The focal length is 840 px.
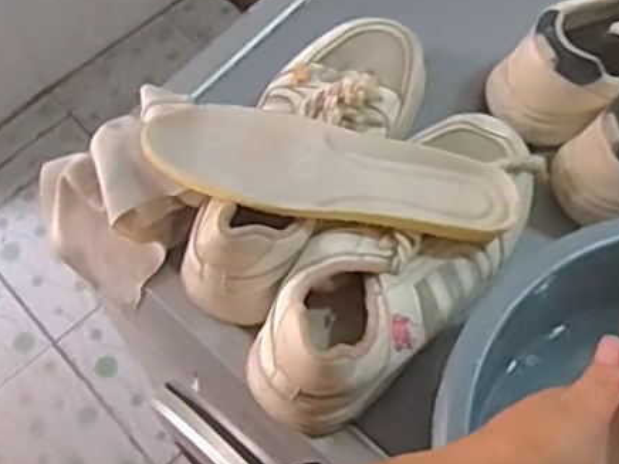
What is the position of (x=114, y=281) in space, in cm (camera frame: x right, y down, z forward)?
(-14.2, 3.6, 60.3)

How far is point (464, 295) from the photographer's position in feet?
1.770

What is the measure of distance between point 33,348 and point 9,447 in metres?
0.176

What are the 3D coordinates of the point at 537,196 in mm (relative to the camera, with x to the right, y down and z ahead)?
(161, -25, 605)

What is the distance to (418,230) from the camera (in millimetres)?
541

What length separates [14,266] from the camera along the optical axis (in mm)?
1473

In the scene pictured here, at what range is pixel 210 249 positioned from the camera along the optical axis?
1.697 ft

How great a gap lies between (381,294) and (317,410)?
0.081 meters

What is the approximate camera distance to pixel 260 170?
0.555 metres

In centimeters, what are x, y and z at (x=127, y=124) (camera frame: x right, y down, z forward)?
(-12.5, -7.4, 56.7)

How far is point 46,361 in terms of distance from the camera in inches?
55.58

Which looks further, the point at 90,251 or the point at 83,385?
the point at 83,385

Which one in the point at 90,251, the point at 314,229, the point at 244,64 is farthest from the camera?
the point at 244,64

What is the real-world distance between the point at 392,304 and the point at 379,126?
137mm

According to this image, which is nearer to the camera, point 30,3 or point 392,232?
point 392,232

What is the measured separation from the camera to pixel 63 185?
610mm

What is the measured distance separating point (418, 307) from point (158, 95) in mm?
253

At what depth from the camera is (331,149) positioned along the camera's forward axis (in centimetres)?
55.6

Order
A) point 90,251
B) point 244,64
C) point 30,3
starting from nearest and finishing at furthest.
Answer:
1. point 90,251
2. point 244,64
3. point 30,3

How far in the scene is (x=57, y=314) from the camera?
1.471m

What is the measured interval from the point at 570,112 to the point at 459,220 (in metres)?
0.138

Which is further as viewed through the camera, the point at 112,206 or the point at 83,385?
the point at 83,385

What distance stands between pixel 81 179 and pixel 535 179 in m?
0.326
